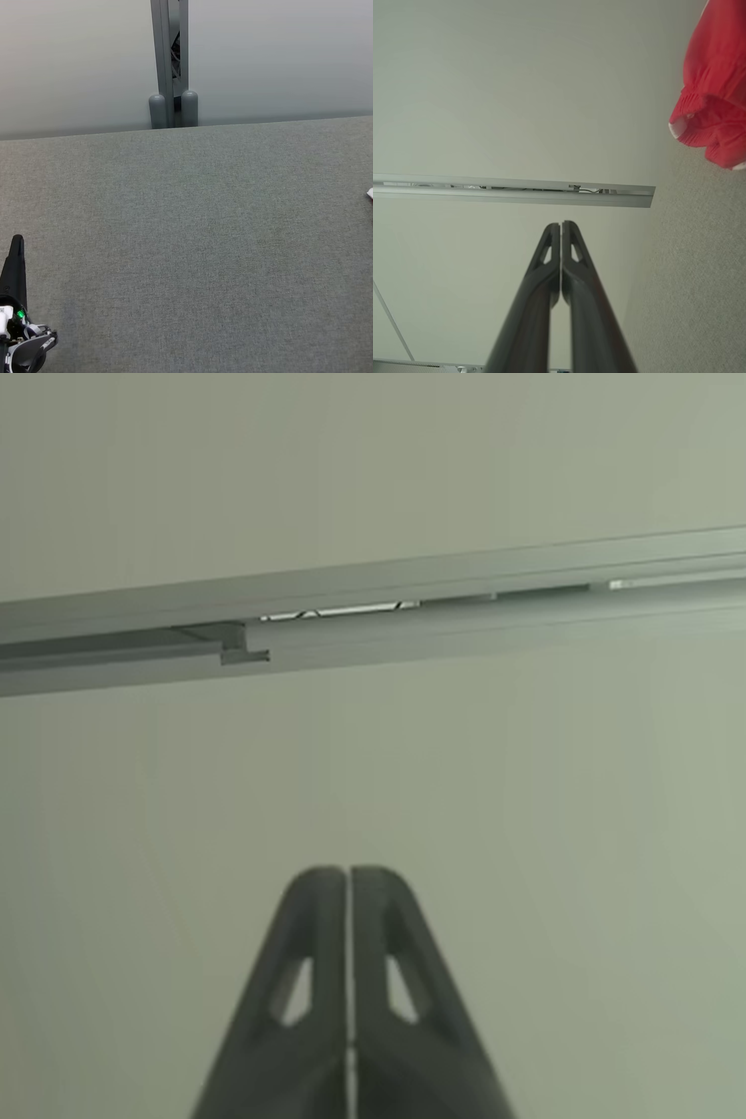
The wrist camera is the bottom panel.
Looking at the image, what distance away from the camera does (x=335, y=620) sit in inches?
28.51

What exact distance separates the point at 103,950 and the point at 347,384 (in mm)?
494

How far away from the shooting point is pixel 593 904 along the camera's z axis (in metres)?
0.84

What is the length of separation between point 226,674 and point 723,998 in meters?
0.54

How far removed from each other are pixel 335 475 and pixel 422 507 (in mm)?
64

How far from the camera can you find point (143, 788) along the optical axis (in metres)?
0.77

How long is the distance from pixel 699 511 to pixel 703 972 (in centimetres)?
41.6

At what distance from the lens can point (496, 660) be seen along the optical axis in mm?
745

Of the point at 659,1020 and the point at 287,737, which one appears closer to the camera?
the point at 287,737

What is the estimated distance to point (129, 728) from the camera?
0.75 m

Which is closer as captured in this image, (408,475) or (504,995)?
(408,475)

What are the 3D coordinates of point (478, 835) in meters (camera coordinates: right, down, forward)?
(0.090, 0.074, 0.805)

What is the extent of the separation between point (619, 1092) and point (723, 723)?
38.8cm

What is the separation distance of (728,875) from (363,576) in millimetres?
411

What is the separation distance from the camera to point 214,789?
77.2 cm

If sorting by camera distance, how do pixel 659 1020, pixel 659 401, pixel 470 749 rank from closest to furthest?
pixel 659 401, pixel 470 749, pixel 659 1020

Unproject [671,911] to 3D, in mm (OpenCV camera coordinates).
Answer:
(263, 144, 845)

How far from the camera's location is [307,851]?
79.9 cm

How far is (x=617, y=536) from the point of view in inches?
27.71

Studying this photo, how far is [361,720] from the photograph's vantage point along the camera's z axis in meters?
0.76

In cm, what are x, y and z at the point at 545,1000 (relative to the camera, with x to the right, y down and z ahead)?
(16.1, 23.2, 87.8)

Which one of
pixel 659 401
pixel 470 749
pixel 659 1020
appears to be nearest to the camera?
pixel 659 401

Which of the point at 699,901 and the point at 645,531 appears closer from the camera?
the point at 645,531
